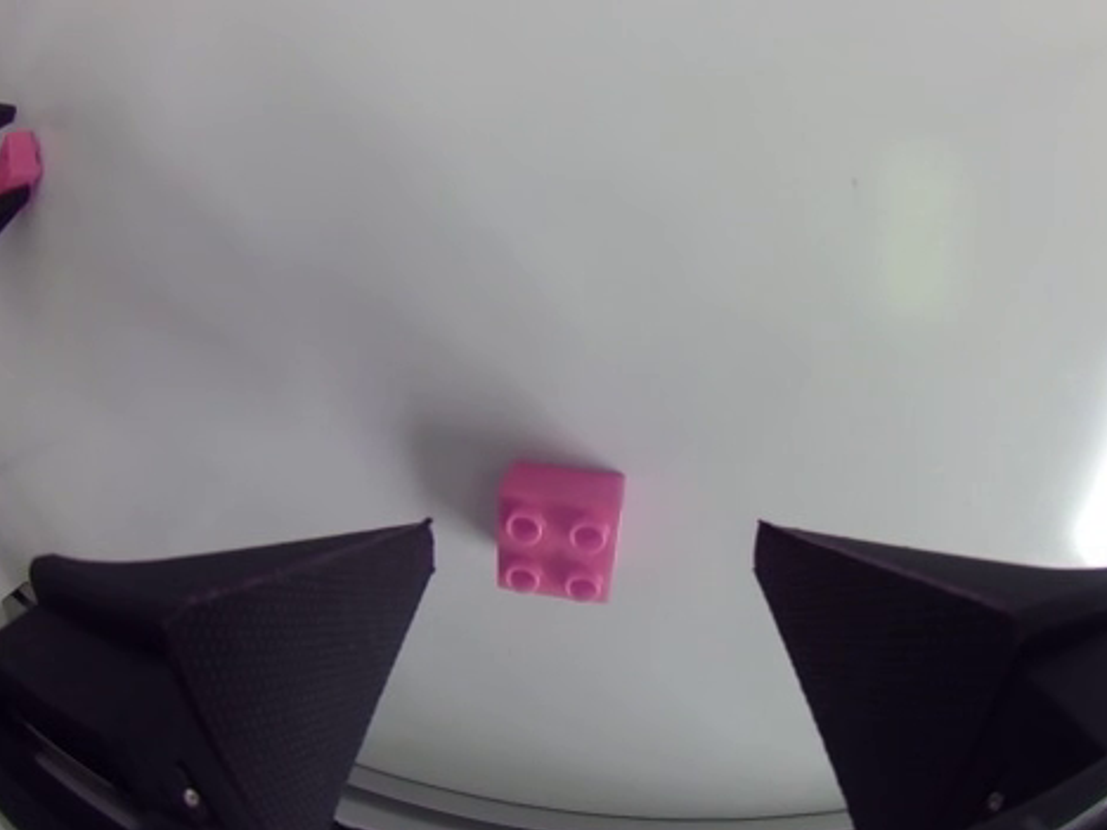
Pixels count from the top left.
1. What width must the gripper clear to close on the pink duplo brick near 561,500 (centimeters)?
roughly 2.9 centimetres
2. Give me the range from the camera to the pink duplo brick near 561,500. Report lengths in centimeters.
roughly 13.5 centimetres
